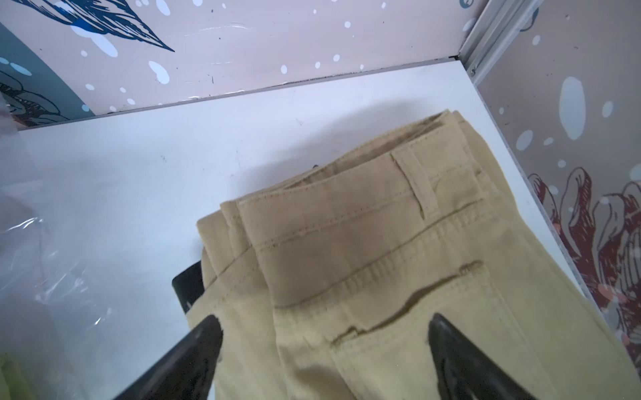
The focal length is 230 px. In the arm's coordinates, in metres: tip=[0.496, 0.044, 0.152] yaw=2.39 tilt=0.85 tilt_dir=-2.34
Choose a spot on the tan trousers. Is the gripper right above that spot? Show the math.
Tan trousers: pixel (364, 242)
Where the gripper would land: (320, 315)
Error right in the image ≈ 0.029 m
Error up in the image ≈ 0.044 m
Image right, in the arm's axes = (cos(yaw), sin(yaw)) = (cos(2.39), sin(2.39)) = (-0.731, 0.683)
Image up, in the arm's axes = (-sin(yaw), cos(yaw)) = (-0.683, -0.731)
Move = error right × image right + error up × image up = 0.029 × (-0.731, 0.683) + 0.044 × (-0.683, -0.731) = (-0.051, -0.012) m
Goal = tip + move = (0.496, 0.044) + (-0.051, -0.012) = (0.445, 0.032) m
Length of the move = √((-0.051)² + (-0.012)²) = 0.052 m
Lined up (within 0.02 m)? 0.052 ≥ 0.02, so no
